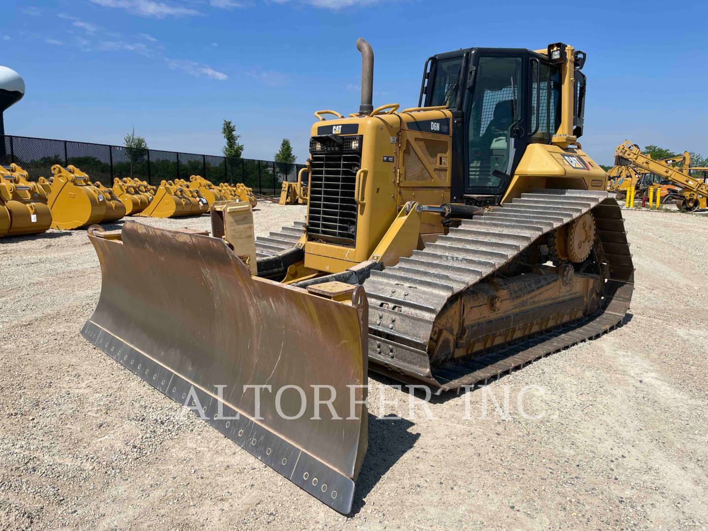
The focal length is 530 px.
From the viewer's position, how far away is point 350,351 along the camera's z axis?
2971 millimetres

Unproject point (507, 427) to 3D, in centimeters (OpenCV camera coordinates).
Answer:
(109, 115, 377)

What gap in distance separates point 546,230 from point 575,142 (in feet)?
7.91

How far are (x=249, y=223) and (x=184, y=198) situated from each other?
14.5m

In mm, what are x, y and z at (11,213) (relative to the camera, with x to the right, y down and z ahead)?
(-7313, -1118, 11305)

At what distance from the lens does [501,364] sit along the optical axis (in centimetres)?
486

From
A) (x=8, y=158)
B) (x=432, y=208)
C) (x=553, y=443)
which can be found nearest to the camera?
(x=553, y=443)

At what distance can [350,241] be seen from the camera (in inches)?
209

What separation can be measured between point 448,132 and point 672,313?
173 inches

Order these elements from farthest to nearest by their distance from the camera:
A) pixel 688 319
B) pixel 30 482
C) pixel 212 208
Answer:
pixel 688 319 → pixel 212 208 → pixel 30 482

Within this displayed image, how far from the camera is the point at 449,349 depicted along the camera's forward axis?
4.64m

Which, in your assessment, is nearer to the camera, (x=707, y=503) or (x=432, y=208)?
(x=707, y=503)

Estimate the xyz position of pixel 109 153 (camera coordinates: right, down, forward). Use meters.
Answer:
(-10.36, -4.76, 22.42)

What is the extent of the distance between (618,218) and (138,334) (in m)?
5.83

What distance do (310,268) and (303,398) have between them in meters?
2.63

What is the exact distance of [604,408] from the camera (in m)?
4.14

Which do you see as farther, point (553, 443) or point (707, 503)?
point (553, 443)

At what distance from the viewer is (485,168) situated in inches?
234

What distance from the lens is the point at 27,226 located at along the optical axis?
11.8 metres

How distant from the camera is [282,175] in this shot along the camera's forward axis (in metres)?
34.3

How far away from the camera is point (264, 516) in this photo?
2.75 metres

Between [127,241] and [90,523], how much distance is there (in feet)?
8.98
